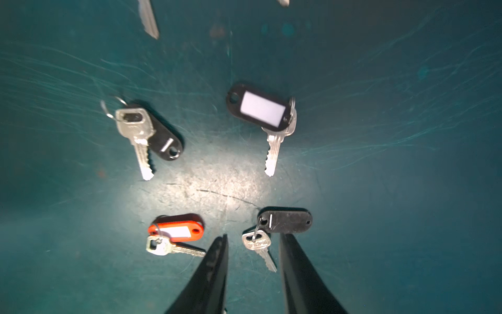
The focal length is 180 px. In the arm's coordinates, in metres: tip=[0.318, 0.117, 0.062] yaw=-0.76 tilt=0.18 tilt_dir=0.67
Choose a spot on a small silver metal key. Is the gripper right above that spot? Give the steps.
Small silver metal key: at (262, 242)
Spot straight below the gripper: (249, 196)
Error right in the picture ≈ 0.012 m
Error up in the picture ≈ -0.043 m
Picture right, in the arm's axes = (cos(yaw), sin(yaw)) = (cos(-0.76), sin(-0.76)) = (0.725, -0.689)
Picture up, in the arm's axes = (-sin(yaw), cos(yaw)) = (0.689, 0.725)
Move = error right × picture right + error up × picture up = 0.012 × (0.725, -0.689) + (-0.043) × (0.689, 0.725) = (-0.021, -0.039) m
New position = tip + move = (0.318, 0.117) + (-0.021, -0.039) = (0.297, 0.078) m
Distance to move = √((-0.021)² + (-0.039)²) = 0.044 m
Lined up (within 0.02 m)? 0.044 ≥ 0.02, so no
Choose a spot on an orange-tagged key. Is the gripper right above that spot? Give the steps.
Orange-tagged key: at (187, 230)
Spot straight below the gripper: (249, 196)
Error right in the picture ≈ -0.054 m
Error up in the picture ≈ -0.028 m
Picture right, in the arm's axes = (cos(yaw), sin(yaw)) = (cos(-0.76), sin(-0.76)) = (0.725, -0.689)
Picture up, in the arm's axes = (-sin(yaw), cos(yaw)) = (0.689, 0.725)
Move = error right × picture right + error up × picture up = -0.054 × (0.725, -0.689) + (-0.028) × (0.689, 0.725) = (-0.058, 0.017) m
New position = tip + move = (0.318, 0.117) + (-0.058, 0.017) = (0.260, 0.134) m
Distance to move = √((-0.058)² + 0.017²) = 0.060 m
Lined up (within 0.02 m)? 0.060 ≥ 0.02, so no
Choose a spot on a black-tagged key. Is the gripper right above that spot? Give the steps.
Black-tagged key: at (253, 106)
Spot straight below the gripper: (249, 196)
Error right in the picture ≈ 0.002 m
Error up in the picture ≈ 0.070 m
Picture right, in the arm's axes = (cos(yaw), sin(yaw)) = (cos(-0.76), sin(-0.76)) = (0.725, -0.689)
Picture up, in the arm's axes = (-sin(yaw), cos(yaw)) = (0.689, 0.725)
Move = error right × picture right + error up × picture up = 0.002 × (0.725, -0.689) + 0.070 × (0.689, 0.725) = (0.050, 0.049) m
New position = tip + move = (0.318, 0.117) + (0.050, 0.049) = (0.368, 0.166) m
Distance to move = √(0.050² + 0.049²) = 0.070 m
Lined up (within 0.02 m)? 0.070 ≥ 0.02, so no
